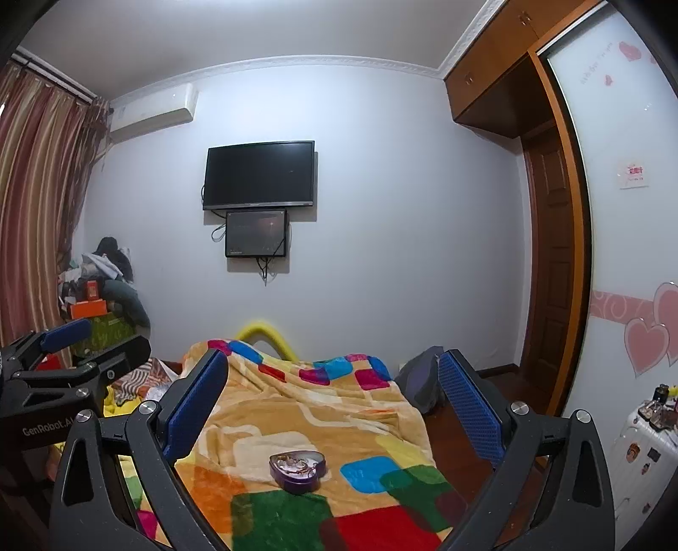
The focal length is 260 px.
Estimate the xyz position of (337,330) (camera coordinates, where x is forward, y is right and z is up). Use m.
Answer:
(1.684, 0.050, -0.326)

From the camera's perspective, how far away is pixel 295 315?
1.663 meters

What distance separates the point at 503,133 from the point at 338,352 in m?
2.215

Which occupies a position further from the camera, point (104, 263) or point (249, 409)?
point (104, 263)

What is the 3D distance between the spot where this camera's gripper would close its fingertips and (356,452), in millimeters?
440

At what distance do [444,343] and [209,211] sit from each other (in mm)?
1880

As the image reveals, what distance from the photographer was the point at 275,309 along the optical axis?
1654mm

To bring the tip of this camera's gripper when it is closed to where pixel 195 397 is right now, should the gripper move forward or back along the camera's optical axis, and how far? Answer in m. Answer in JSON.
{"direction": "back", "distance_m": 0.034}

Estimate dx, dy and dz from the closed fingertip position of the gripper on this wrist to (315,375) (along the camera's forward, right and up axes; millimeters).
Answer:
(824, -56, -326)

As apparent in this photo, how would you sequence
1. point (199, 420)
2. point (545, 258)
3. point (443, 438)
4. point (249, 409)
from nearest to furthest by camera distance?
1. point (199, 420)
2. point (249, 409)
3. point (443, 438)
4. point (545, 258)

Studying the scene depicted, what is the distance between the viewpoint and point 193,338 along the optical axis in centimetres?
163.7

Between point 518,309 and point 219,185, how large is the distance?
2.447 metres

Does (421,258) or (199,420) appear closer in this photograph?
(199,420)

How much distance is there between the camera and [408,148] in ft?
5.267

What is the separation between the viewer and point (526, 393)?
1.425 metres

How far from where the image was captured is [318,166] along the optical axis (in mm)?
1590

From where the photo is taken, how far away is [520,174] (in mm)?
1645

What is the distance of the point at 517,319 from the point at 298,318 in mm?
1772

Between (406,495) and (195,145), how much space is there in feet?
6.922

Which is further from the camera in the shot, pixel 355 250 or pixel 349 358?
pixel 355 250

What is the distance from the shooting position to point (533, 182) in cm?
151.4

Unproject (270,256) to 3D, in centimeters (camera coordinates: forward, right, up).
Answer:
(155.6, -36.1, 14.5)

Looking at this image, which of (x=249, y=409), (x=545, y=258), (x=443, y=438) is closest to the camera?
(x=249, y=409)

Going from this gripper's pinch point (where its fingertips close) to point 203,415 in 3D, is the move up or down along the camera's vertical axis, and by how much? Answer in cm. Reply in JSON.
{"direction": "down", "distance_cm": 2.6}

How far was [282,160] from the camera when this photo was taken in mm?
1498

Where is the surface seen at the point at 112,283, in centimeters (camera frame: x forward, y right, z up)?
(132.4, -147.5, -2.1)

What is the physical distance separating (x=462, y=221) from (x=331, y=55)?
5.268ft
